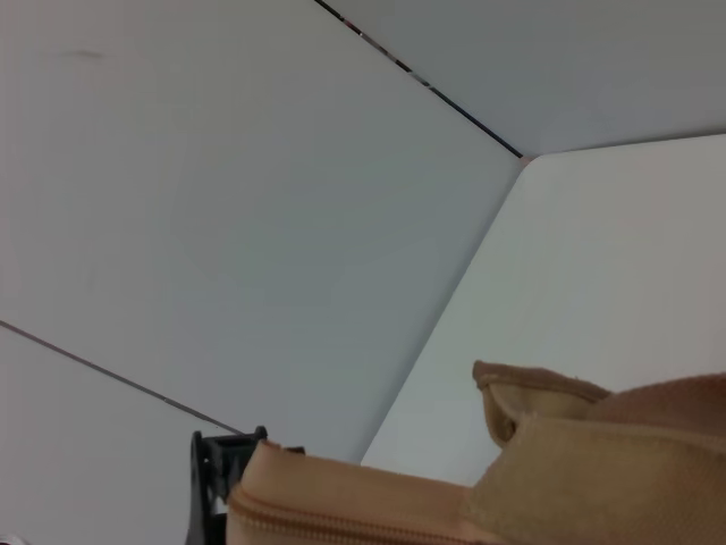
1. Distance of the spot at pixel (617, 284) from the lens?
52.5 cm
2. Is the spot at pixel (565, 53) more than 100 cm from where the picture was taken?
no
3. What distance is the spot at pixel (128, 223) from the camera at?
63.0 cm
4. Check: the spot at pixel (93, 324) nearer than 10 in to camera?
no
